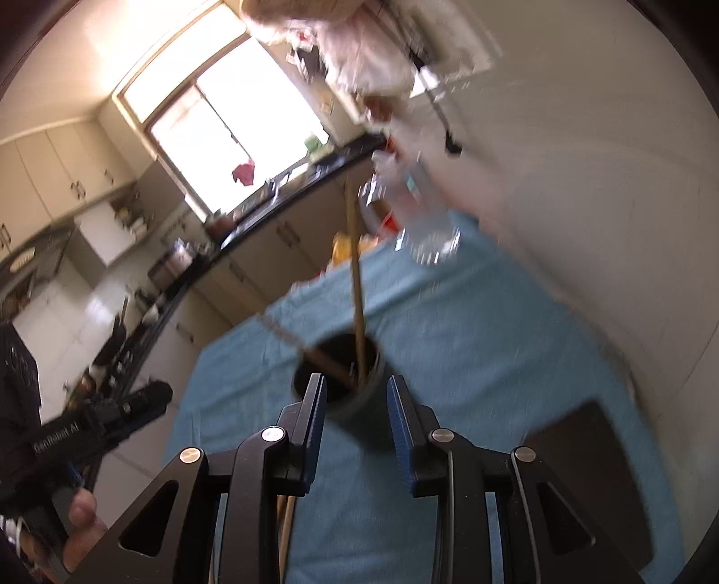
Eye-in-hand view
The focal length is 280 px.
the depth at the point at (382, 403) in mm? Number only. 200
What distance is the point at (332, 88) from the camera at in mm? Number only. 1263
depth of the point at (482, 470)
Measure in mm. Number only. 61
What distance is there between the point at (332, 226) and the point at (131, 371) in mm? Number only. 1264
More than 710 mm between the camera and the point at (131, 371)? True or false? true
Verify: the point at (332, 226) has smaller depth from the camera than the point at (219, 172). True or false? true
